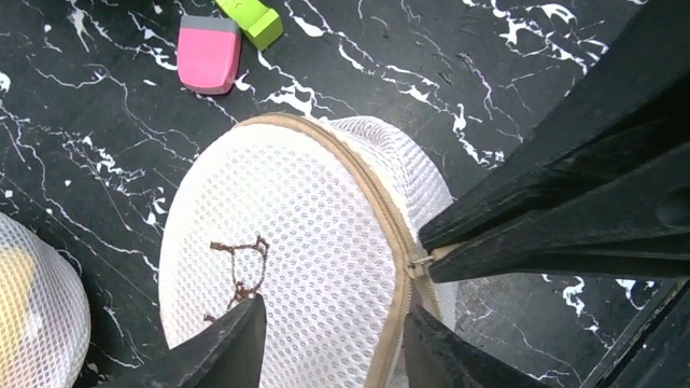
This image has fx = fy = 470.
fingertips to the green block at [256, 18] under 10 cm? (Y/N) -> N
Tell me how far the end effector's fingertips are from the laundry bag at [310, 196]. In centimetres, please. Roughly is fine. Number only. -> 6
from the fingertips, is the pink block at [208, 35] under 10 cm away
(Y/N) -> N
